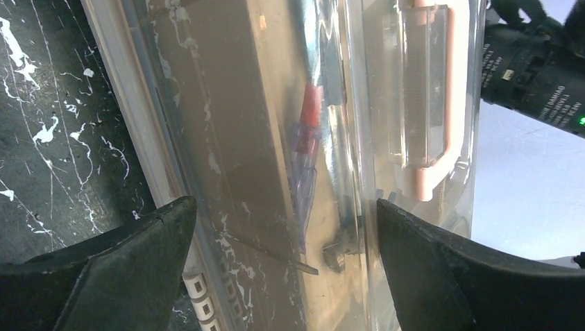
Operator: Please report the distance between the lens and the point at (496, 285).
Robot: It's 6.2cm away.
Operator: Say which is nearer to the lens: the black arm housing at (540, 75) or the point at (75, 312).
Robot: That's the point at (75, 312).
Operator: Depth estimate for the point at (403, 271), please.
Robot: Roughly 11.1cm.
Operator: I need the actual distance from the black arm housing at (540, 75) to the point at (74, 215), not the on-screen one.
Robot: I'd say 36.1cm.
